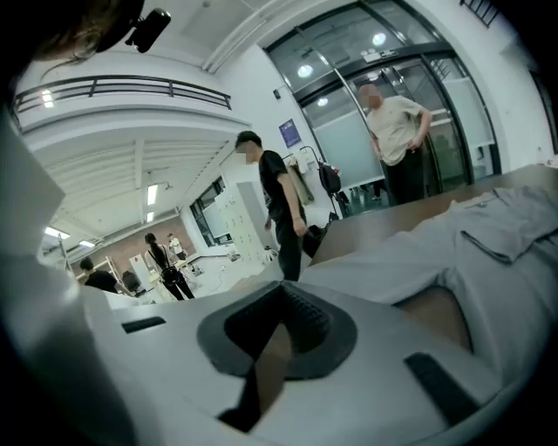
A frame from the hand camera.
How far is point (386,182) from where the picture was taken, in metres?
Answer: About 1.79 meters.
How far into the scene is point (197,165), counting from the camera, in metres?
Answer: About 2.98 meters.
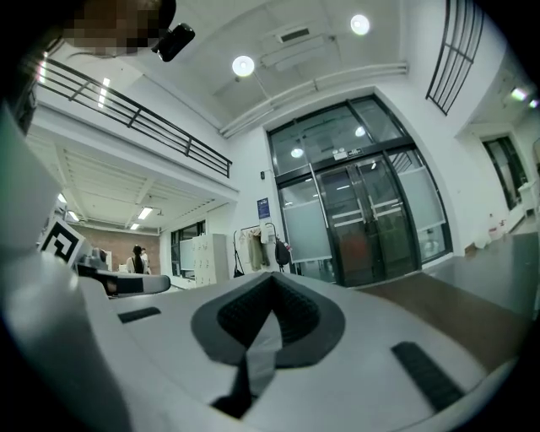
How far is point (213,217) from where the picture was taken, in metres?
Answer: About 3.58 meters.
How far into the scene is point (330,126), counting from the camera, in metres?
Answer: About 2.77 meters.
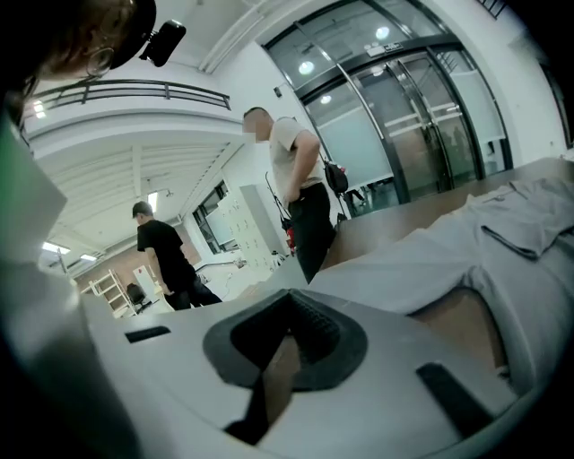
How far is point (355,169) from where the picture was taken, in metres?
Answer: About 2.07 meters.
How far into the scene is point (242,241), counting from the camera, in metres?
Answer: About 2.93 meters.
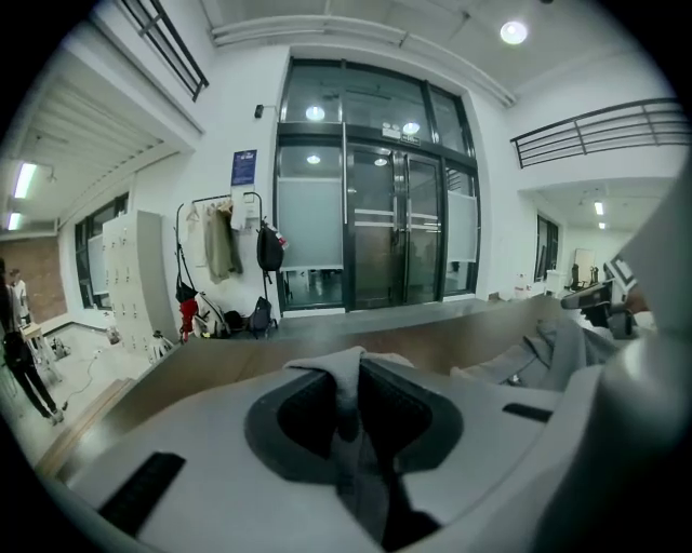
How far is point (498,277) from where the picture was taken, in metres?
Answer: About 2.48 meters.
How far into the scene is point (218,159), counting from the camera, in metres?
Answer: About 1.37 meters.
